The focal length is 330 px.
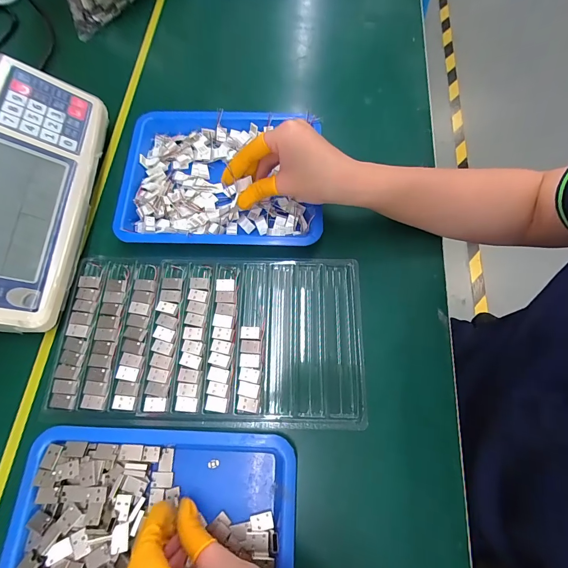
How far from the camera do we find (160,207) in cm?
36.3

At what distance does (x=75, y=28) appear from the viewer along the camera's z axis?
1.588 feet

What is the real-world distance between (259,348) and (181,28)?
55.7 cm

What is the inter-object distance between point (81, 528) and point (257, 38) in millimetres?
651

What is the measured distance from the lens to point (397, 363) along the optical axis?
1.052 ft

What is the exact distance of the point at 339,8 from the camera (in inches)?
19.32

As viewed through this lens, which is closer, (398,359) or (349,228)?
(398,359)

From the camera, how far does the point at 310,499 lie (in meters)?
0.287

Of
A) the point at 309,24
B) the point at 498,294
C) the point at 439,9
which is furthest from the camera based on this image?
the point at 439,9

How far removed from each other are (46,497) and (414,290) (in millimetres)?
369

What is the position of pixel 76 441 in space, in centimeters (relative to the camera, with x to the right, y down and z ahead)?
(-17.2, 13.0, 27.5)

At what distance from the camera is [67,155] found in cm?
35.5

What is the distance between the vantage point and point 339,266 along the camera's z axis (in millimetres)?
350

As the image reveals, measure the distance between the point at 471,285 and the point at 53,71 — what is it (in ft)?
3.986

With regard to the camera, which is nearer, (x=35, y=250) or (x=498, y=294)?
(x=35, y=250)

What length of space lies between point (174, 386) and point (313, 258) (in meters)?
0.186

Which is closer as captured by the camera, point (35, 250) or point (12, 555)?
point (12, 555)

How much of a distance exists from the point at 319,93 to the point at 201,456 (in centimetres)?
46.5

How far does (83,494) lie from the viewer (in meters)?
0.265

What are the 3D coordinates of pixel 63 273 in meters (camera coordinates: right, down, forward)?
(-0.214, -0.010, 0.323)

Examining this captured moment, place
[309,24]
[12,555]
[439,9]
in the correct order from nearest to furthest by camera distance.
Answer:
[12,555]
[309,24]
[439,9]

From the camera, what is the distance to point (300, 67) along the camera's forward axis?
48.3 centimetres

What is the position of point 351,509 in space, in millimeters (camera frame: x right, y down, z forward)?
(59, 195, 287)
